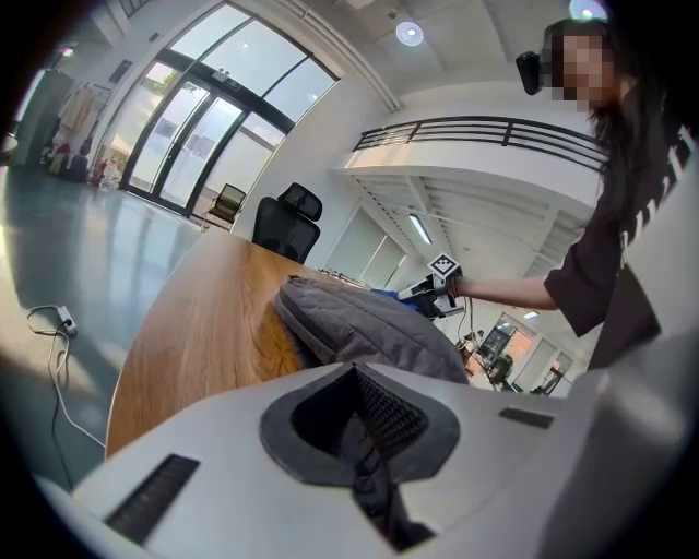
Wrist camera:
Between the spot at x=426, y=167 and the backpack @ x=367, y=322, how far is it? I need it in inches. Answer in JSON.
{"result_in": 90.1}

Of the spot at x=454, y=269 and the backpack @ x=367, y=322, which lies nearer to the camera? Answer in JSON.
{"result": "backpack @ x=367, y=322"}

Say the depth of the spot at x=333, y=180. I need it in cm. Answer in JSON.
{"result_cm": 342.7}

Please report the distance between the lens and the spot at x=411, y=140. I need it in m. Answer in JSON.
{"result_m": 2.200}

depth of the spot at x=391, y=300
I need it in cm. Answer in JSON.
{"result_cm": 34.0}

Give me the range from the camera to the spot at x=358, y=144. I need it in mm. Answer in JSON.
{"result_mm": 3193}

